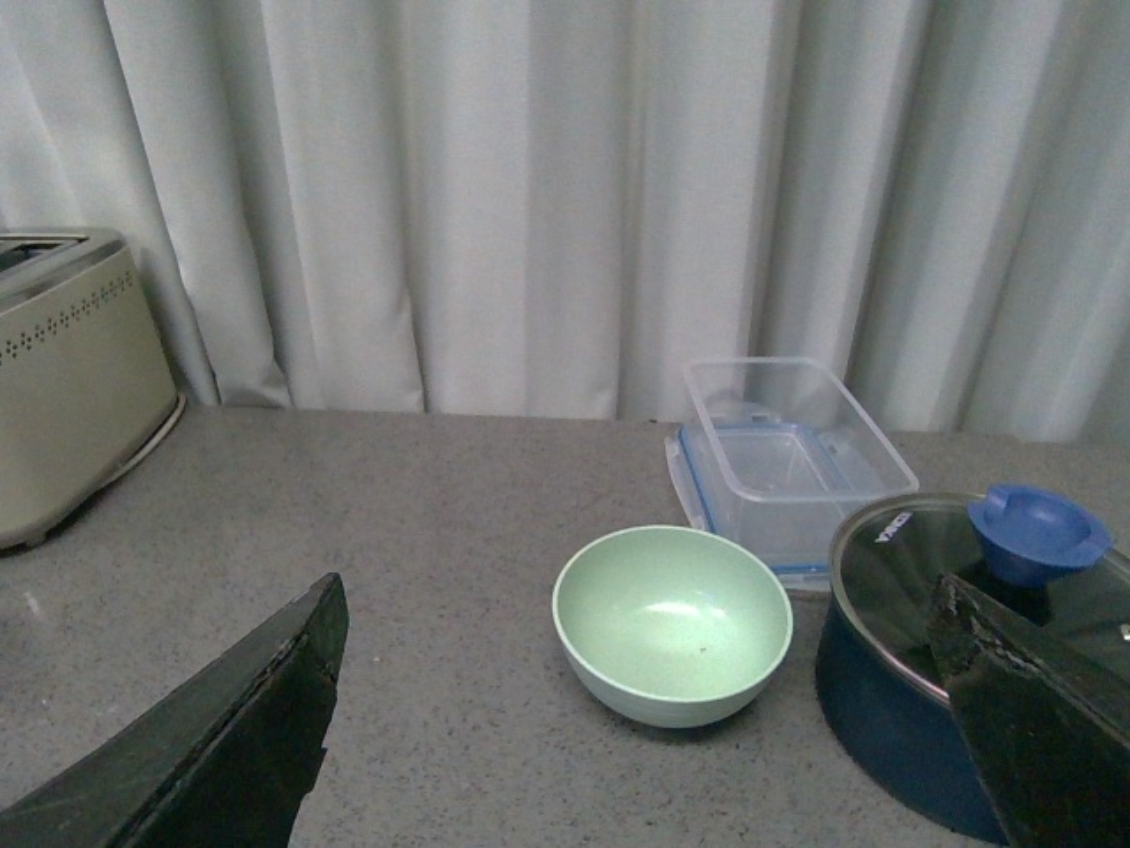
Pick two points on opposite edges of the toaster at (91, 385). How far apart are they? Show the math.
Physical size ≈ 21.9 cm
Opposite edges: (91, 230), (91, 493)
Size in pixels = 493 - 230 = 263 px
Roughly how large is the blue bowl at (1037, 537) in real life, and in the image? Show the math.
Physical size ≈ 5.1 cm
Opposite edges: (984, 550), (1083, 509)
Size in pixels = √((1083 - 984)² + (550 - 509)²) = 107 px
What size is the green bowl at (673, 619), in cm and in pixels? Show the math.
Physical size ≈ 12.7 cm
Opposite edges: (557, 627), (791, 627)
Size in pixels = 791 - 557 = 234 px
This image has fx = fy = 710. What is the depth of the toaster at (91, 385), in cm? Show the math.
Distance from the camera = focal length × physical size / size in pixels = 710 × 21.9 / 263 = 59.1 cm
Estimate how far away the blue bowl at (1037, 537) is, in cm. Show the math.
Distance from the camera = focal length × physical size / size in pixels = 710 × 5.1 / 107 = 33.8 cm
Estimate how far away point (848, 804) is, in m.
0.35
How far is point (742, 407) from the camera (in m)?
0.67
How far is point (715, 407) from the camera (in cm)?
66.4
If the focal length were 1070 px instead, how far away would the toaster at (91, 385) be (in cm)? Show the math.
Distance from the camera = focal length × physical size / size in pixels = 1070 × 21.9 / 263 = 89.1 cm
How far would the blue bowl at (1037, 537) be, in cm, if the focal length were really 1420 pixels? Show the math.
Distance from the camera = focal length × physical size / size in pixels = 1420 × 5.1 / 107 = 67.7 cm
